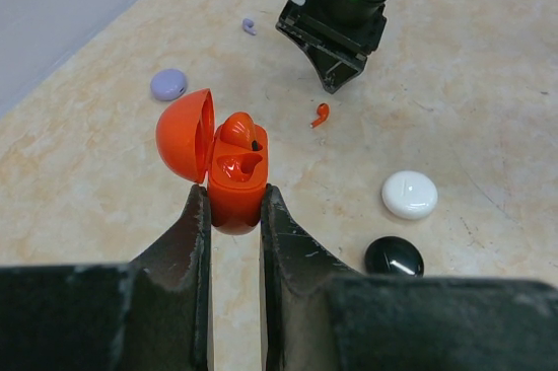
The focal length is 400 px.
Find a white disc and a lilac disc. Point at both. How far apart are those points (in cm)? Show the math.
White disc: at (409, 194), depth ≈ 36.8 cm
Lilac disc: at (168, 84), depth ≈ 52.9 cm
Gap across the image ≈ 28.2 cm
Depth gap = 52.9 - 36.8 = 16.1 cm
Straight-line distance = √(gap across the image² + depth gap²) = √(28.2² + 16.1²) = 32.5 cm
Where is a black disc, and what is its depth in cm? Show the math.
Pixel: (394, 256)
Edge pixels: (365, 253), (422, 257)
Size in pixels = √((422 - 365)² + (257 - 253)²) = 57 px
True size ≈ 4.7 cm
Depth = focal length · true size / size in pixels = 400 · 4.7 / 57 = 33.0 cm
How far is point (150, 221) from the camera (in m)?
0.431
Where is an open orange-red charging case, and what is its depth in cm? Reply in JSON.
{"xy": [233, 167], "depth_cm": 13.5}
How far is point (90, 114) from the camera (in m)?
0.552
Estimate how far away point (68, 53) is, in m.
0.643
